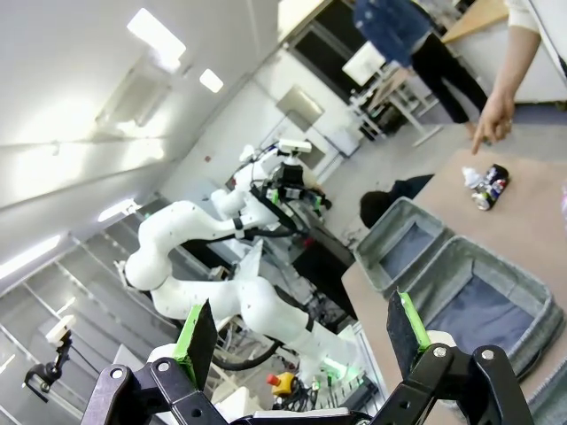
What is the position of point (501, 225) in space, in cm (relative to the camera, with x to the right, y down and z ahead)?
(47.6, 0.6, 58.7)

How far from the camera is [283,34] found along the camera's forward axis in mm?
5103

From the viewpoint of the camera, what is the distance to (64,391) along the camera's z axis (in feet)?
6.521

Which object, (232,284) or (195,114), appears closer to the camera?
(232,284)

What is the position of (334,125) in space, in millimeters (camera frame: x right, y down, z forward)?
(958, -1737, 5586)

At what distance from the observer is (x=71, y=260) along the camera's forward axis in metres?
3.221

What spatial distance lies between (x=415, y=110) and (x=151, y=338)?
4536 mm

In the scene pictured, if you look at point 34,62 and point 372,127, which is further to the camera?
point 372,127

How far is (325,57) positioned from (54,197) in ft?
15.420

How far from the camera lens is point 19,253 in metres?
2.394

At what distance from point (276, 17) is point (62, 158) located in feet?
12.244

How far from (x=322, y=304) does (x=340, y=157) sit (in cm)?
351.7

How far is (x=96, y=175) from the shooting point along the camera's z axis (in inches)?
121.48

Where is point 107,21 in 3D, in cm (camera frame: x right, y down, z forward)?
(-116.8, -135.4, 166.3)

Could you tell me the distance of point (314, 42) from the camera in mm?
5050

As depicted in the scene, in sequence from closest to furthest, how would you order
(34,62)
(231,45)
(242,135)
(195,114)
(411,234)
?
(411,234)
(34,62)
(231,45)
(195,114)
(242,135)

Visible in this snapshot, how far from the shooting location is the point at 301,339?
2.926 ft

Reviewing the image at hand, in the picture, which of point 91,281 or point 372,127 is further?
point 372,127

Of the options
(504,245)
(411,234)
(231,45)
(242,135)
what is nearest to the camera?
(504,245)

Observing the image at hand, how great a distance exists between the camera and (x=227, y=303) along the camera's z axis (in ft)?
2.850

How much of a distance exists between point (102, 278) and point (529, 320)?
3992mm

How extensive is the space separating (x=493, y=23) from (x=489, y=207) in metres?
1.801

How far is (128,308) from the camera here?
3.419m
